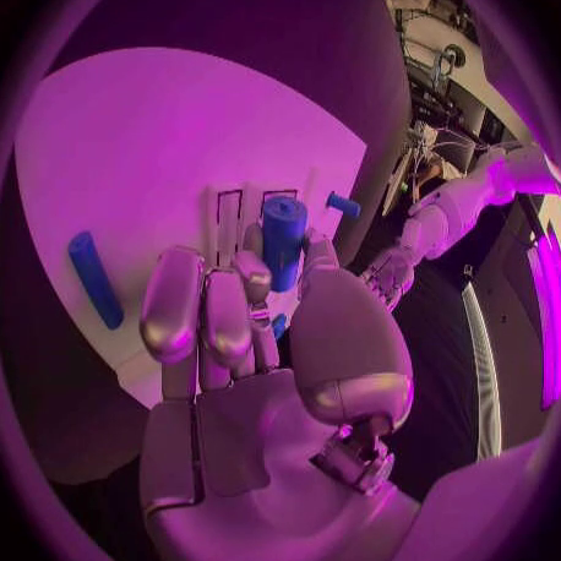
- Could you work out the distance between point [348, 184] and point [202, 244]?
(A) 25 centimeters
(B) 17 centimeters
- A
- I'd like the distance from the camera to point [189, 218].
(A) 6 centimeters
(B) 10 centimeters
(C) 4 centimeters
- B
- How much distance separates the camera from point [202, 244]?
(A) 12 centimeters
(B) 25 centimeters
- A
